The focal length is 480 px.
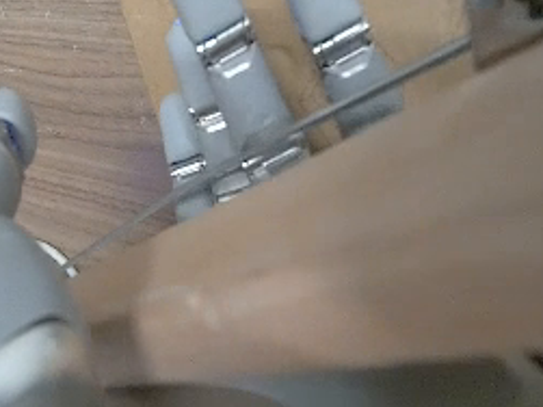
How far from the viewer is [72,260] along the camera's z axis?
0.28 meters

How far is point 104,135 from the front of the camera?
0.876ft

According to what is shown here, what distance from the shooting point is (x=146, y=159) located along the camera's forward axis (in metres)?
0.26

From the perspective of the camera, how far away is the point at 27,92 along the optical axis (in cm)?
27.9

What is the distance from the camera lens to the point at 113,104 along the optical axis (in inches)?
10.33

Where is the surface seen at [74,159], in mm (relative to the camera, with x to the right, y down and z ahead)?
(-120, -25, 274)

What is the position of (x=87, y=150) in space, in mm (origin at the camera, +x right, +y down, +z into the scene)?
(-111, -29, 271)

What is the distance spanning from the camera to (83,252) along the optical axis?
27.6 centimetres

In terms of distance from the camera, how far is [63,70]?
0.885ft

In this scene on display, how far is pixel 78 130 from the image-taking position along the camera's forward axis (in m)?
0.27

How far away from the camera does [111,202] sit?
0.27 meters

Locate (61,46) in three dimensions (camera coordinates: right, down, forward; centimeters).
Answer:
(-12.8, -8.8, 26.8)
